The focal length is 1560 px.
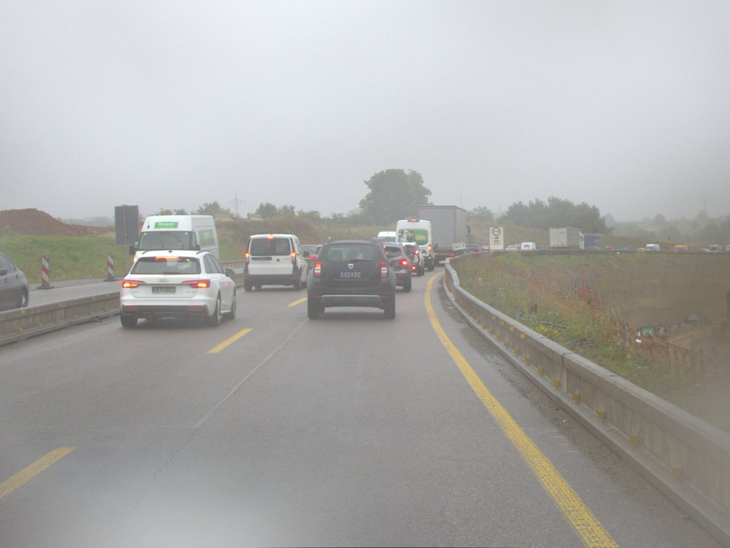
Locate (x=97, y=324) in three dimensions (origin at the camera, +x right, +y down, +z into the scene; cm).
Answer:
(-469, 88, 2753)

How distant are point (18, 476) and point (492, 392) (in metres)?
6.72

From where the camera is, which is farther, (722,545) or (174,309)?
(174,309)

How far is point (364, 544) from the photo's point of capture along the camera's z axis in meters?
8.04

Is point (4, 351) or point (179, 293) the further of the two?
point (179, 293)

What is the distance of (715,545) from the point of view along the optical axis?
7591 mm

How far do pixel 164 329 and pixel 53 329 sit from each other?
1.93 metres

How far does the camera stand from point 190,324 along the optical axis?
27.6m

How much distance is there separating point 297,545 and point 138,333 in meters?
19.8

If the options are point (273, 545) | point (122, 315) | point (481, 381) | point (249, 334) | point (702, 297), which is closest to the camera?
point (702, 297)

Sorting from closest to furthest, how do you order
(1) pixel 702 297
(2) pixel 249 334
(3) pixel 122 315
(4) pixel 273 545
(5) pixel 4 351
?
(1) pixel 702 297
(4) pixel 273 545
(5) pixel 4 351
(2) pixel 249 334
(3) pixel 122 315

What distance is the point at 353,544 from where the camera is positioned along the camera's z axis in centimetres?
806

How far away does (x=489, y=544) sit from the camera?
8.10 m

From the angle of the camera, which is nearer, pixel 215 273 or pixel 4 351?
pixel 4 351

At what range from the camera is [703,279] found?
7.46 meters

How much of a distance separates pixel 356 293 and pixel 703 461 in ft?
76.3

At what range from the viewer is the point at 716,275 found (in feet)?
24.2

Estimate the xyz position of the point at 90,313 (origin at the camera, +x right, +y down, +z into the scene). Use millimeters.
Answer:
(-5209, 749, 29697)

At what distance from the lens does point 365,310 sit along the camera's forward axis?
102 feet

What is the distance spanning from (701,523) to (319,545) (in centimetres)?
219

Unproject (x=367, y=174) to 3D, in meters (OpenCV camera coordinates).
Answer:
(0.04, -1.96, 31.03)

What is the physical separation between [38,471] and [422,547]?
3.78 metres

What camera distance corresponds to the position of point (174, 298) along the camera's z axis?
27534 millimetres
